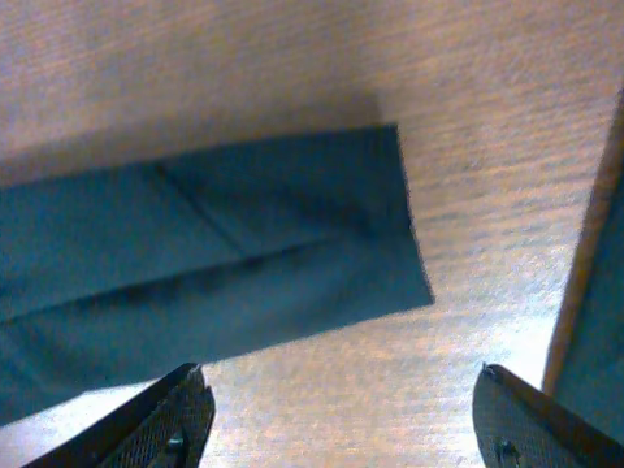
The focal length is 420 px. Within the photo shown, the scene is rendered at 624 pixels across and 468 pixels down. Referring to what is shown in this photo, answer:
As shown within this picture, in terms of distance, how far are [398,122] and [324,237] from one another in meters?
0.051

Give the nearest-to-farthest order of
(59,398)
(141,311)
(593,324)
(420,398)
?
1. (593,324)
2. (420,398)
3. (141,311)
4. (59,398)

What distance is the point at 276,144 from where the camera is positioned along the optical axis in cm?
16.5

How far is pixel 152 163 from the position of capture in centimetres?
17.9

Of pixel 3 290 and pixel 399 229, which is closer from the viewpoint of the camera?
pixel 399 229

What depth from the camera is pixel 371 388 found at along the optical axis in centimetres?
17.0

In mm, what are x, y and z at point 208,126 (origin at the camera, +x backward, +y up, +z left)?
(-173, 43, 41)

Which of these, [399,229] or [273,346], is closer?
[399,229]

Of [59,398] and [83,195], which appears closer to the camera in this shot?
[83,195]

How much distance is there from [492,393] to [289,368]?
0.352 ft

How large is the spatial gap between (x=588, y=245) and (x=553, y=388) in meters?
0.055

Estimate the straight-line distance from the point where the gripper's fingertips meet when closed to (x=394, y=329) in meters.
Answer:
0.074

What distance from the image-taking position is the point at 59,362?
0.204 meters

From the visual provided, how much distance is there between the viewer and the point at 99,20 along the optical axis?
18.0 cm

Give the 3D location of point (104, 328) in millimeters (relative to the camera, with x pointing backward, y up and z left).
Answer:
(-192, -42, 91)

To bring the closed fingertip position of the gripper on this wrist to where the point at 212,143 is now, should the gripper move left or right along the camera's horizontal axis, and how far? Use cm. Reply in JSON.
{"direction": "left", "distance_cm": 4.6}

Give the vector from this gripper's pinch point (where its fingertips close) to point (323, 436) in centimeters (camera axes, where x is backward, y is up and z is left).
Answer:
(-8.4, -5.1, 0.1)

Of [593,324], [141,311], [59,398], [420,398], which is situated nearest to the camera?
[593,324]

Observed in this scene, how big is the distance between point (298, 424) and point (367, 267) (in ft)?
0.251

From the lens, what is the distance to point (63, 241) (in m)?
0.189

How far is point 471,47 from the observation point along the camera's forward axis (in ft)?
0.470

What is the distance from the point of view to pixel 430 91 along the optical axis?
0.149 metres

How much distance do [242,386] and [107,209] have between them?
95 mm

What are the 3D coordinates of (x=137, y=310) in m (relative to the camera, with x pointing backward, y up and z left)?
(-0.186, -0.033, 0.075)

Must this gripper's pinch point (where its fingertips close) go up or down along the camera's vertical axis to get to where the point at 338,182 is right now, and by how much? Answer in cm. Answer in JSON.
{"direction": "up", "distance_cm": 5.4}

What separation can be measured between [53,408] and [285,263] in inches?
5.74

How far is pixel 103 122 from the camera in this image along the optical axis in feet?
0.609
